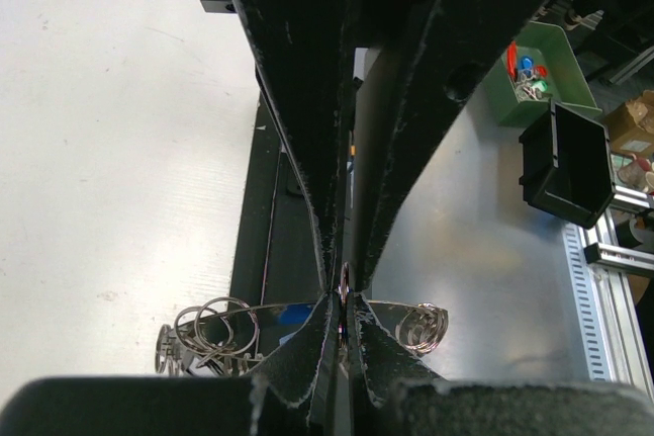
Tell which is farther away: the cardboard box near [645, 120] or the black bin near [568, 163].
the cardboard box
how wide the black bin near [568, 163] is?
roughly 0.16 m
